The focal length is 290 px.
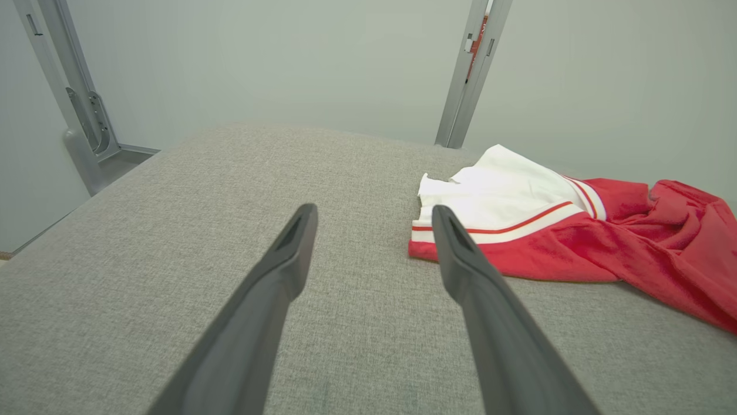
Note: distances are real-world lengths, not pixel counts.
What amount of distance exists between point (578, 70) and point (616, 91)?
107mm

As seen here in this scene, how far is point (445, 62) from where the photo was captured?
0.639 m

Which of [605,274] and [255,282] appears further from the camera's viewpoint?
[605,274]

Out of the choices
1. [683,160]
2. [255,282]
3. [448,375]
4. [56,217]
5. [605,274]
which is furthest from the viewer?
[683,160]

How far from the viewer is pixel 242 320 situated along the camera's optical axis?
65 mm

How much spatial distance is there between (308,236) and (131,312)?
169mm

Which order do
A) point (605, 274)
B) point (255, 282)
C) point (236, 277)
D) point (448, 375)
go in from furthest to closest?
point (605, 274), point (236, 277), point (448, 375), point (255, 282)

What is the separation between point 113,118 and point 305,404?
3.441 ft

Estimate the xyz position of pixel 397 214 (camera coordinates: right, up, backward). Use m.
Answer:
(0.027, -0.007, -0.277)

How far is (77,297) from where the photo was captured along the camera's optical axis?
184mm

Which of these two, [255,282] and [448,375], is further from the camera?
[448,375]

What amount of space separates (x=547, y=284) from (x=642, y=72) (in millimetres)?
685

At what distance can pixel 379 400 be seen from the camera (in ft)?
0.528

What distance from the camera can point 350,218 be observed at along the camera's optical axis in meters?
0.265

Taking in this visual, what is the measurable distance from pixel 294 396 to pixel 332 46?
68.1 centimetres

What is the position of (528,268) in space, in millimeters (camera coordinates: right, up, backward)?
(128, -48, -232)

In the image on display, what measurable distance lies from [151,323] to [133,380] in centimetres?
3.3

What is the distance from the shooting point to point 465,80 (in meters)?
0.656

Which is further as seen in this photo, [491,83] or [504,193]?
[491,83]

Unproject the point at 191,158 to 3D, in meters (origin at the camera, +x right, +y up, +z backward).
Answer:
(-0.211, 0.059, -0.334)

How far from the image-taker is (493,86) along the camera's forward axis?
25.87 inches

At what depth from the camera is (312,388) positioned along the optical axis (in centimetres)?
16.1

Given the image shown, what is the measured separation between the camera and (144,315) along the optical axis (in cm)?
17.9
